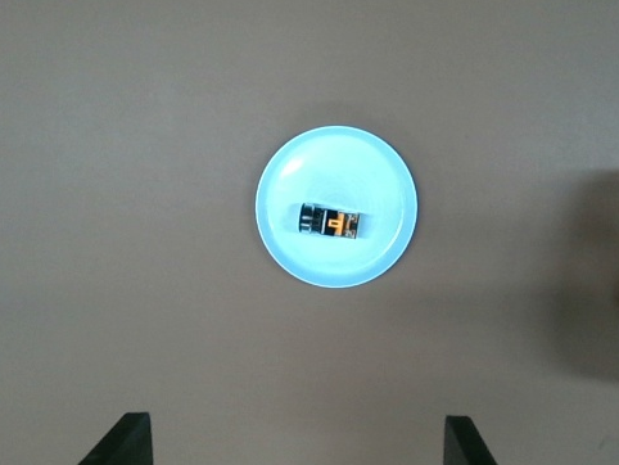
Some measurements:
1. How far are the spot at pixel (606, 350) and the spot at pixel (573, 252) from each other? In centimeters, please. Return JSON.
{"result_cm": 13.1}
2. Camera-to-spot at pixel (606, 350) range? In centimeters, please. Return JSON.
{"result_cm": 58.9}
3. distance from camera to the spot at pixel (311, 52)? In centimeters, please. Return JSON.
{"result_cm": 57.7}
